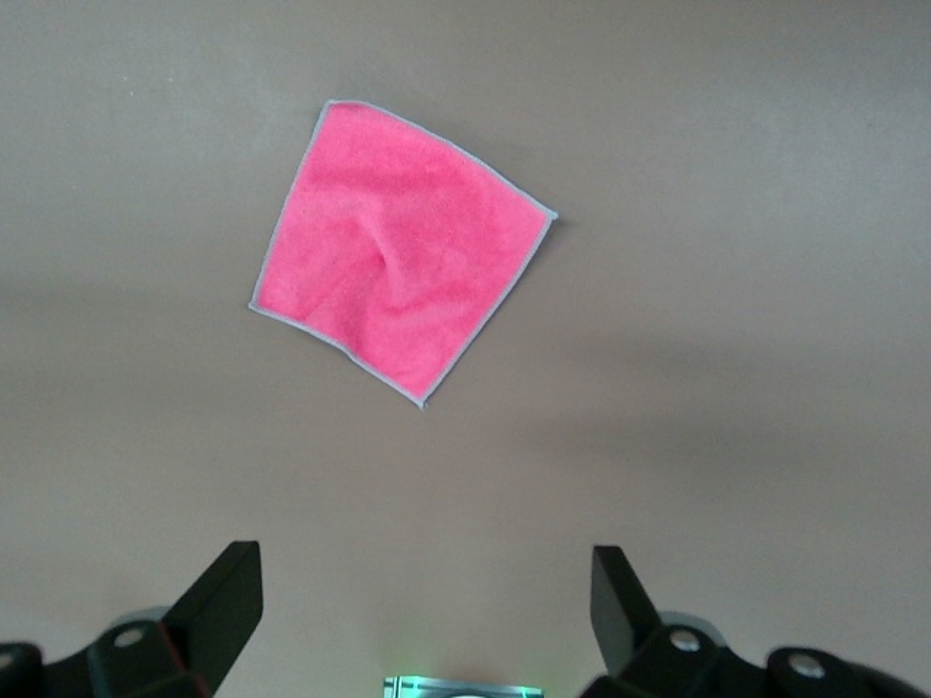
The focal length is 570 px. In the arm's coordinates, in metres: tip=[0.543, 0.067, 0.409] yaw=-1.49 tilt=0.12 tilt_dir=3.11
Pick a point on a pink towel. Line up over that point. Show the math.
Pink towel: at (402, 240)
Going straight down, the gripper lands at: (459, 317)
Gap right in the image ~ -0.053 m
Gap up in the image ~ 0.076 m
Image right, in the arm's axes = (cos(yaw), sin(yaw)) = (cos(-1.49), sin(-1.49)) = (0.081, -0.997)
Image up, in the arm's axes = (-sin(yaw), cos(yaw)) = (0.997, 0.081)
Move = gap right * image right + gap up * image up = -0.053 * (0.081, -0.997) + 0.076 * (0.997, 0.081) = (0.071, 0.059) m
New position = tip + move = (0.543, 0.067) + (0.071, 0.059) = (0.614, 0.126) m
Distance to move = sqrt(0.071**2 + 0.059**2) = 0.092 m
Lined up to begin with (within 0.02 m)? 0.092 >= 0.02, so no
